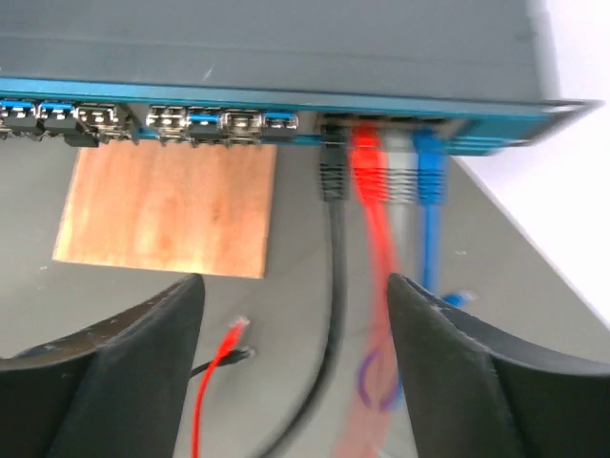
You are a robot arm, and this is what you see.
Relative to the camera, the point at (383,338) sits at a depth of 43 centimetres.
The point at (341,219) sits 45 centimetres from the camera.
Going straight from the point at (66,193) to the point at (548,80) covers 46 centimetres.
